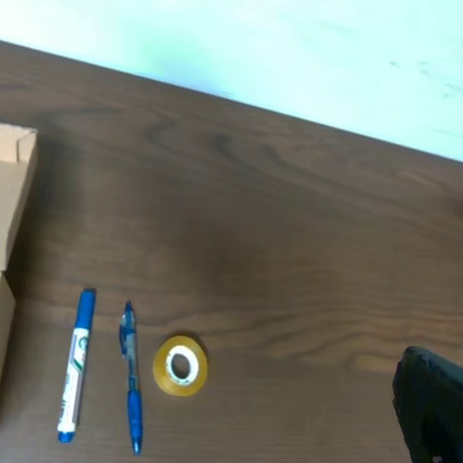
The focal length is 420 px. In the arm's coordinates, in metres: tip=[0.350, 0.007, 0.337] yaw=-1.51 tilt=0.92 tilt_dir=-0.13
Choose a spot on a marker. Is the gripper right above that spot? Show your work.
Marker: at (75, 368)
Where the gripper would land: (103, 424)
Gap right in the picture ≈ -0.032 m
Gap up in the picture ≈ 0.048 m
Picture right, in the arm's axes = (cos(yaw), sin(yaw)) = (cos(-1.51), sin(-1.51)) = (0.061, -0.998)
Picture up, in the arm's axes = (-sin(yaw), cos(yaw)) = (0.998, 0.061)
Move = gap right × picture right + gap up × picture up = -0.032 × (0.061, -0.998) + 0.048 × (0.998, 0.061) = (0.046, 0.035) m
New position = tip + move = (0.350, 0.007) + (0.046, 0.035) = (0.396, 0.042) m
Length of the move = √(0.046² + 0.035²) = 0.058 m
Lined up (within 0.02 m)? 0.058 ≥ 0.02, so no
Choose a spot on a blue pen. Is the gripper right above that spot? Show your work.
Blue pen: at (130, 322)
Where the gripper would land: (103, 424)
Gap right in the picture ≈ 0.018 m
Gap up in the picture ≈ 0.099 m
Picture right, in the arm's axes = (cos(yaw), sin(yaw)) = (cos(-1.51), sin(-1.51)) = (0.061, -0.998)
Picture up, in the arm's axes = (-sin(yaw), cos(yaw)) = (0.998, 0.061)
Move = gap right × picture right + gap up × picture up = 0.018 × (0.061, -0.998) + 0.099 × (0.998, 0.061) = (0.100, -0.012) m
New position = tip + move = (0.350, 0.007) + (0.100, -0.012) = (0.450, -0.005) m
Length of the move = √(0.100² + (-0.012)²) = 0.101 m
Lined up (within 0.02 m)? 0.101 ≥ 0.02, so no
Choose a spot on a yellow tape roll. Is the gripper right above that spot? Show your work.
Yellow tape roll: at (181, 346)
Where the gripper would land: (103, 424)
Gap right in the picture ≈ 0.072 m
Gap up in the picture ≈ 0.075 m
Picture right, in the arm's axes = (cos(yaw), sin(yaw)) = (cos(-1.51), sin(-1.51)) = (0.061, -0.998)
Picture up, in the arm's axes = (-sin(yaw), cos(yaw)) = (0.998, 0.061)
Move = gap right × picture right + gap up × picture up = 0.072 × (0.061, -0.998) + 0.075 × (0.998, 0.061) = (0.079, -0.067) m
New position = tip + move = (0.350, 0.007) + (0.079, -0.067) = (0.429, -0.060) m
Length of the move = √(0.079² + (-0.067)²) = 0.104 m
Lined up (within 0.02 m)? 0.104 ≥ 0.02, so no
